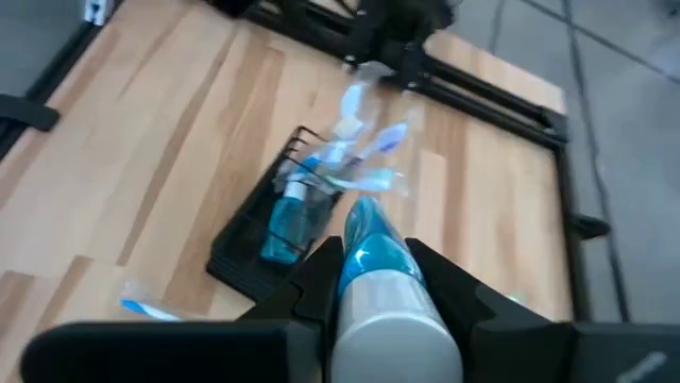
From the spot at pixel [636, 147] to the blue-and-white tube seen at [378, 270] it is 3.17 metres.
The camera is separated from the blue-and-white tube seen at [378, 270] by 0.08 metres.
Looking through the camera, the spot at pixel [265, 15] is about 0.50 metres away.
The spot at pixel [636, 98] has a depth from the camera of 2.69 metres.
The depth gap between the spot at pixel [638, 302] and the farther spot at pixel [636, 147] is 0.58 metres.
